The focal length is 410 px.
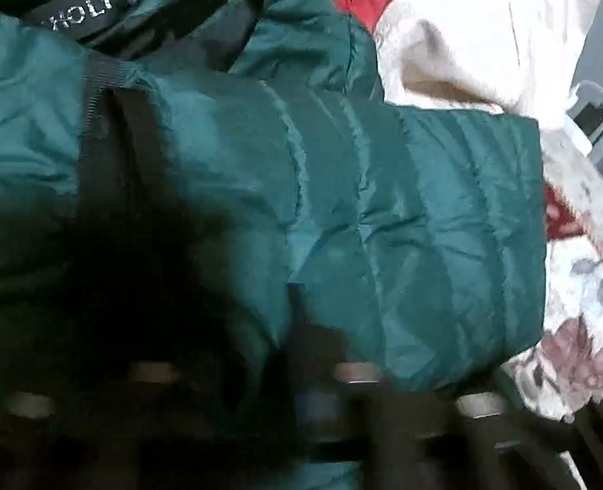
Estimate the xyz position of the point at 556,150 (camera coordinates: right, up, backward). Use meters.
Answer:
(0.408, 0.135, -0.536)

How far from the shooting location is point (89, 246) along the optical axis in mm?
100

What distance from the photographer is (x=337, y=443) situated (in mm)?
75

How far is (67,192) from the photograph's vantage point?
102mm

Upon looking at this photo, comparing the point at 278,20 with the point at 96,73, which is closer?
the point at 96,73

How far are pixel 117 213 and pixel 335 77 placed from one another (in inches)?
6.82

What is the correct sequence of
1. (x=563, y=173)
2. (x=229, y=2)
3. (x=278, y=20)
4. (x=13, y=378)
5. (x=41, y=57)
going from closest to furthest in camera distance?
(x=13, y=378) → (x=41, y=57) → (x=229, y=2) → (x=278, y=20) → (x=563, y=173)

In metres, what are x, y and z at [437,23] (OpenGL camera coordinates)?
(0.133, 0.199, -0.321)

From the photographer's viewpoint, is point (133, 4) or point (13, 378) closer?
point (13, 378)

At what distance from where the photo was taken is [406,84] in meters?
0.374

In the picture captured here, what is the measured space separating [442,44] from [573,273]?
0.292m

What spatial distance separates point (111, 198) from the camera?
0.340 ft

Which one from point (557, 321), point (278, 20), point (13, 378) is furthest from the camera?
point (557, 321)

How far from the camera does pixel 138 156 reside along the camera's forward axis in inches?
4.12

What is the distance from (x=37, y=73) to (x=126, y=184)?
0.054m

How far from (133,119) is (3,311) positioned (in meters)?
0.066

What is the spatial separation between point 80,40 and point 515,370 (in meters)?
0.377

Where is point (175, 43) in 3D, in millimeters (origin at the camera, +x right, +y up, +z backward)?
(-54, 87, -155)

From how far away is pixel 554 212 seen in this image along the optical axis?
42.7 centimetres

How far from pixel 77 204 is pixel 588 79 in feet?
3.265

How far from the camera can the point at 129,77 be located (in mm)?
116

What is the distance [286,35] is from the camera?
0.634 feet

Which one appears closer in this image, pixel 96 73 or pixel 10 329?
pixel 10 329
